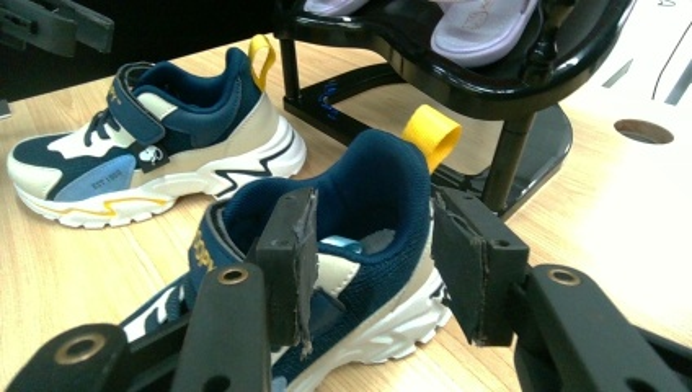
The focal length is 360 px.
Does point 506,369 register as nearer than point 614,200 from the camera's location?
Yes

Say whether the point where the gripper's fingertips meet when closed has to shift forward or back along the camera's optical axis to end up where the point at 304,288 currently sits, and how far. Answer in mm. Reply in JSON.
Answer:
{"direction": "back", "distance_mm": 32}

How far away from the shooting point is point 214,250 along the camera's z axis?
4.70 inches

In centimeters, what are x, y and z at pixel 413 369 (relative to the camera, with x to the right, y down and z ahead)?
(3.6, 9.1, 18.3)

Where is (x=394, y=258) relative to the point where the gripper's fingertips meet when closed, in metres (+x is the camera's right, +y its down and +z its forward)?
(0.011, 0.019, 0.031)

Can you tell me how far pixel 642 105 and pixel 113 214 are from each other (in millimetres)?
531

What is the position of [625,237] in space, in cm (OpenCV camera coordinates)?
(19.9, 3.0, 24.9)

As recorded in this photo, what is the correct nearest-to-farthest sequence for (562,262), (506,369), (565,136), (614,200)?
(506,369)
(562,262)
(614,200)
(565,136)

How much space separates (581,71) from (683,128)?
264 millimetres

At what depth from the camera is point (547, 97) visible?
0.642 feet

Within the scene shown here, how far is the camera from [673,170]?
0.304 metres

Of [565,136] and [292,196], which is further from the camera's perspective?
[565,136]

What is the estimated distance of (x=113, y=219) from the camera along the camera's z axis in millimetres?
264

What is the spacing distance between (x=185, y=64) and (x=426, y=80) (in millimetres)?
422

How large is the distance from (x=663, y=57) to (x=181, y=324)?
6.878ft

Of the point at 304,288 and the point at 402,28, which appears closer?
the point at 304,288

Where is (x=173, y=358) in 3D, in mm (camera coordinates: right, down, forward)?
(-30, 29, 62)

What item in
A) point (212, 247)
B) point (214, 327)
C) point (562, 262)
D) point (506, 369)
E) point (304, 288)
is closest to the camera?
point (214, 327)

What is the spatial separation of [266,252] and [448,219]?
0.154 feet

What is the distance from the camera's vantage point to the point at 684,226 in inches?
10.07

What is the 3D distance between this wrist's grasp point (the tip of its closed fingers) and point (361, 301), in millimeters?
44

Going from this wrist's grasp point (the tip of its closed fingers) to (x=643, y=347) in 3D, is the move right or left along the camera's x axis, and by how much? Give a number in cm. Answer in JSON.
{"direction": "right", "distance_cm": 3.5}

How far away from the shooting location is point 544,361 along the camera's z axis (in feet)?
0.215

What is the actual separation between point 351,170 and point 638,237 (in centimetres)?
22.2

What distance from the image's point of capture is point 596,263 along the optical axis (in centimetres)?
23.3

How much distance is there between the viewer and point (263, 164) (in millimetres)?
279

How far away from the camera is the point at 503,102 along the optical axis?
198mm
